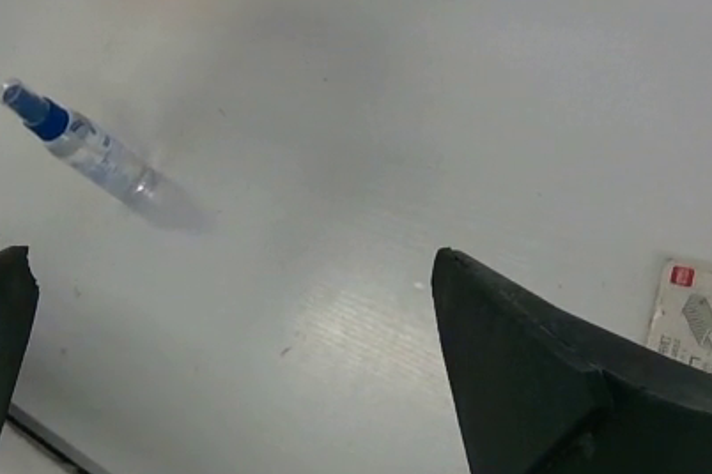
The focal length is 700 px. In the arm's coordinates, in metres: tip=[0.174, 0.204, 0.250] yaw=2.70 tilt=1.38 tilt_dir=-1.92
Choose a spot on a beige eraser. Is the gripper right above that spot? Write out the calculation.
Beige eraser: at (693, 306)
Going straight down, the gripper lands at: (471, 423)
Offset right in the image ≈ 0.104 m
Offset up in the image ≈ 0.039 m
Image right, in the arm's axes = (cos(yaw), sin(yaw)) = (cos(2.70), sin(2.70)) = (-0.904, 0.427)
Image up, in the arm's axes = (-sin(yaw), cos(yaw)) = (-0.427, -0.904)
Move = offset right * image right + offset up * image up = 0.104 * (-0.904, 0.427) + 0.039 * (-0.427, -0.904) = (-0.111, 0.009) m
Target = tip + move = (0.174, 0.204) + (-0.111, 0.009) = (0.063, 0.213) m
Distance to move = sqrt((-0.111)^2 + 0.009^2) = 0.111 m
Lined up (within 0.02 m)? 0.111 >= 0.02, so no
